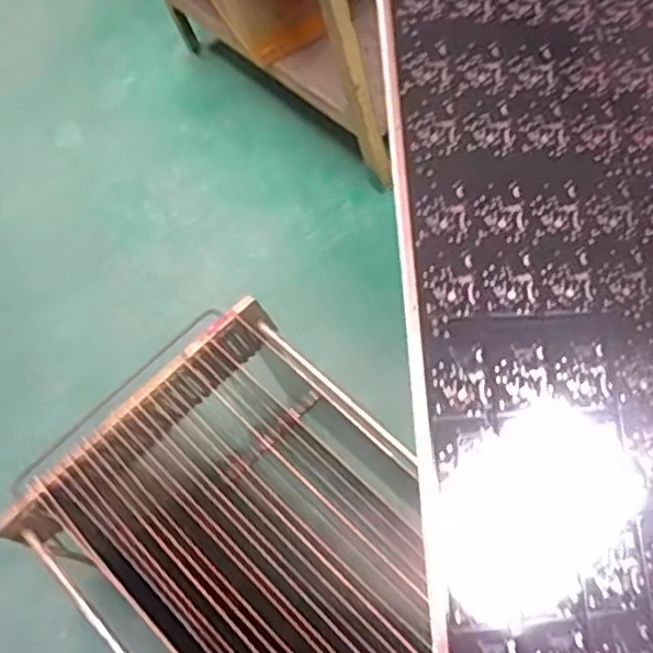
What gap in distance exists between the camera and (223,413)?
0.854m

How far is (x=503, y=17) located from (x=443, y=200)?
124 mm

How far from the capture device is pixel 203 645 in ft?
2.363

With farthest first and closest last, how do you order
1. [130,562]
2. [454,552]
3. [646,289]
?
[130,562] → [646,289] → [454,552]

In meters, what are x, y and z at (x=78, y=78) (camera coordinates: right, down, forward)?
(-0.479, -0.499, 1.599)

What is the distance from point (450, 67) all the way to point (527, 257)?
11.6 cm

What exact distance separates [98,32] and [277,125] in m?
0.563

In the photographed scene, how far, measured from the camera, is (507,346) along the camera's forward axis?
0.315 m

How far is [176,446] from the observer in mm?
843

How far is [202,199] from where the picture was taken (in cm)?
129.5

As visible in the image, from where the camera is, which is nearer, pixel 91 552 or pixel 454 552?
pixel 454 552

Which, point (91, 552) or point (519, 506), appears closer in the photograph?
point (519, 506)

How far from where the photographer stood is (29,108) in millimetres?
1578

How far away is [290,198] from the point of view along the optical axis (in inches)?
48.89

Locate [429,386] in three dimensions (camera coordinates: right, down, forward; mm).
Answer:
(49, 28, 311)

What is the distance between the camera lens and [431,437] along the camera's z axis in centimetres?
30.2

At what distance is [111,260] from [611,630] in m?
1.191

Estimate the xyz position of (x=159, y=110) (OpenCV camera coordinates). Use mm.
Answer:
(-285, -393, 1411)

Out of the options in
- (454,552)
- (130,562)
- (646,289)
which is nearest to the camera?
(454,552)

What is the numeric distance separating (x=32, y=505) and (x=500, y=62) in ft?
2.453

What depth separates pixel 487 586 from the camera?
28.1 cm

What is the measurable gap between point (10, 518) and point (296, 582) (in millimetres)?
386

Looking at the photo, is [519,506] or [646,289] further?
[646,289]
